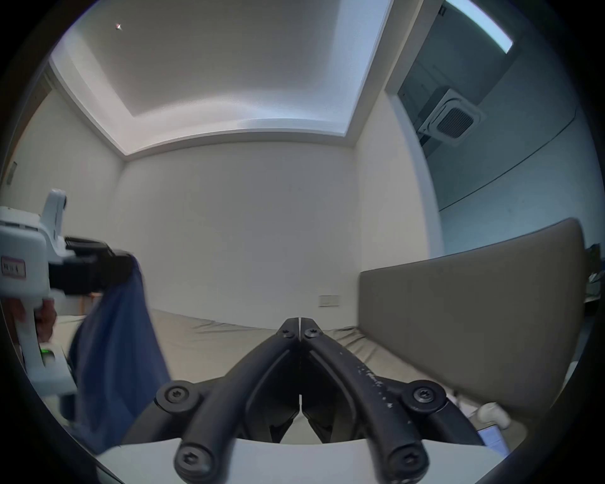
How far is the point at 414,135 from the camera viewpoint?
0.87m

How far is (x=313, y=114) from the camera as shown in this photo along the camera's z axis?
1.75 meters

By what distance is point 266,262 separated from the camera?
1.47 m

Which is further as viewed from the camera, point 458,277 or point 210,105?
point 210,105

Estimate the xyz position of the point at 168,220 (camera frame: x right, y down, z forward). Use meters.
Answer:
(-1.369, -0.228, 1.488)

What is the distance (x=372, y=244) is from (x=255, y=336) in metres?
1.12

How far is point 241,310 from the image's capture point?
1368mm

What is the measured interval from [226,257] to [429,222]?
1491 mm

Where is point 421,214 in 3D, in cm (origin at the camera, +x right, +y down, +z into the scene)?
(59.5, -13.9, 76.2)

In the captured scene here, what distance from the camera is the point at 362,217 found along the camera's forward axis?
157.1 cm

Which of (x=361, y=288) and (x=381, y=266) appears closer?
(x=381, y=266)

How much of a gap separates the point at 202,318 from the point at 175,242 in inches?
30.05

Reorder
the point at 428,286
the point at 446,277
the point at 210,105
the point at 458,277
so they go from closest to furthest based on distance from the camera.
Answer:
the point at 458,277, the point at 446,277, the point at 428,286, the point at 210,105

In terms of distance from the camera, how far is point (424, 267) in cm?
64.1

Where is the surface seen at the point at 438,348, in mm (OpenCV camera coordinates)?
(510, 396, 463)

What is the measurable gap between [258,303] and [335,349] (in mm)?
1449

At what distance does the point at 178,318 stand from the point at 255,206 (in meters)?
1.22

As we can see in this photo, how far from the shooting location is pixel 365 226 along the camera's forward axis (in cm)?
151.2

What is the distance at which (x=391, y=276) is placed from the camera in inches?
35.85

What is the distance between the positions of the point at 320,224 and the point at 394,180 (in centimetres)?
74.5

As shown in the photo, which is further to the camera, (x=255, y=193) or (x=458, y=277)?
(x=255, y=193)

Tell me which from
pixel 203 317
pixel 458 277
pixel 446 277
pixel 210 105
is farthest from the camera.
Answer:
pixel 210 105

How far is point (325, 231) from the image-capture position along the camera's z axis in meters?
1.56
